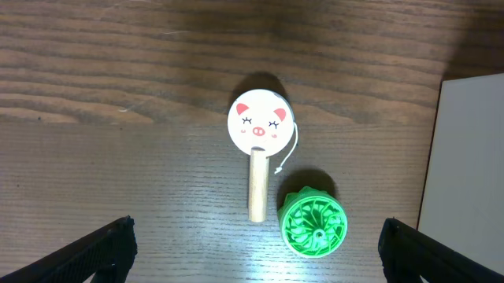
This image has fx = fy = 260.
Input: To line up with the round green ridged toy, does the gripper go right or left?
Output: right
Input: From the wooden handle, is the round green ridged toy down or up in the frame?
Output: down
